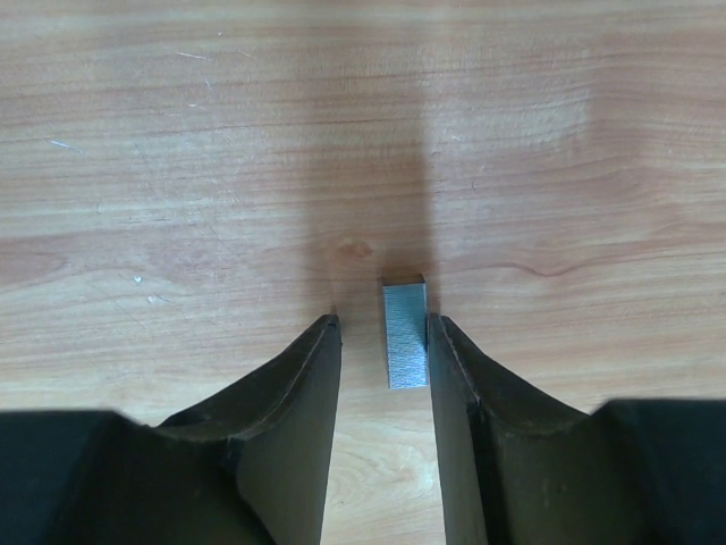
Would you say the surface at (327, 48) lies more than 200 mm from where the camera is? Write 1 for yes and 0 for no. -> 0
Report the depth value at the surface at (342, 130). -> 130 mm
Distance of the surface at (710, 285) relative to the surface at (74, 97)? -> 194 mm
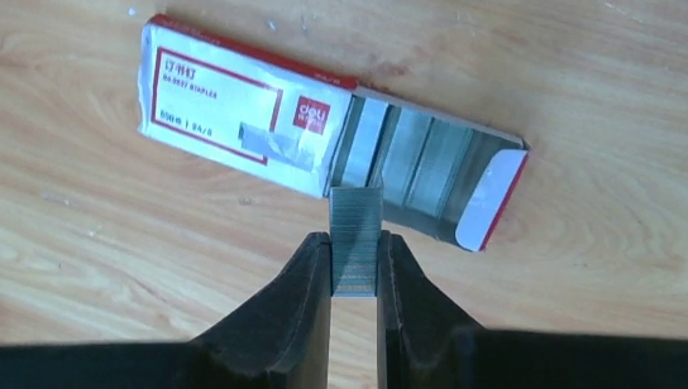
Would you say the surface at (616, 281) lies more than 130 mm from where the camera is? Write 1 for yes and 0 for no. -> 1
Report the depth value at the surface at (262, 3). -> 166 mm
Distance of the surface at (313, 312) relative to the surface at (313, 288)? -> 12 mm
